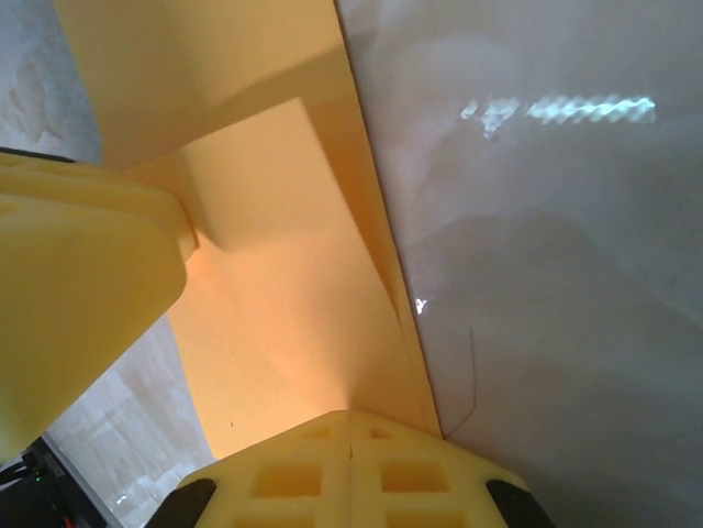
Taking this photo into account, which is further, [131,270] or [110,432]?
[110,432]

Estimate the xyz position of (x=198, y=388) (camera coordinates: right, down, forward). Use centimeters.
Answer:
(-4.7, 3.7, 13.3)

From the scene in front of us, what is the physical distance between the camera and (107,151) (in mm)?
119

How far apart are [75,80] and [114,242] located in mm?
80

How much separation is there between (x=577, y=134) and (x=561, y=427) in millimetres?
39

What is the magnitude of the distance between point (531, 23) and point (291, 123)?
0.04 metres

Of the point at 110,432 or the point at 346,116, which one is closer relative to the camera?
the point at 346,116

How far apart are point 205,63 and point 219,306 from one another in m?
0.06

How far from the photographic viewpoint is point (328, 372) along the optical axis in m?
0.09

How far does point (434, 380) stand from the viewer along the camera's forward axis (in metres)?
0.07

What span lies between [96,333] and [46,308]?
0.01 metres

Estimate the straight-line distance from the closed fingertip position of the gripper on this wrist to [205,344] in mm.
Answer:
51

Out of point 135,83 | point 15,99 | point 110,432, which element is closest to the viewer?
point 135,83

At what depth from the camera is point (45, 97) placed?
0.14m

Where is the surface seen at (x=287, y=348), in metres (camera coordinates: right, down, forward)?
(-0.014, 0.017, 0.095)

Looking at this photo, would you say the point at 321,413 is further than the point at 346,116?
Yes

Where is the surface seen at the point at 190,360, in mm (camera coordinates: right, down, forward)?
(-48, 27, 129)

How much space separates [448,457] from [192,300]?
0.255 ft

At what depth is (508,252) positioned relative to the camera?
0.06 m

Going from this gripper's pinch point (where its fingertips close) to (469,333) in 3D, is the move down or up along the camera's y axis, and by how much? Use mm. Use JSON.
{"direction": "up", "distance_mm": 26}

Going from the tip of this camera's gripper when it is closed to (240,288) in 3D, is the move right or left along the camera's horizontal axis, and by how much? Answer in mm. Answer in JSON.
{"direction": "left", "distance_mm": 26}

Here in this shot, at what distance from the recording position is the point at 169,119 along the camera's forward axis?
0.09m

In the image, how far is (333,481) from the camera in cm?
6.3

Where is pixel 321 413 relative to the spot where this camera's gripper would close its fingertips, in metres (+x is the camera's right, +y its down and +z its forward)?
(-0.007, -0.004, 0.002)

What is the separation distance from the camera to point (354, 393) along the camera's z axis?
0.279 ft

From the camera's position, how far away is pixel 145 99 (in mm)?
98

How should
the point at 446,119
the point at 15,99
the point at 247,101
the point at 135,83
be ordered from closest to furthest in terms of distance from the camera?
the point at 446,119
the point at 247,101
the point at 135,83
the point at 15,99
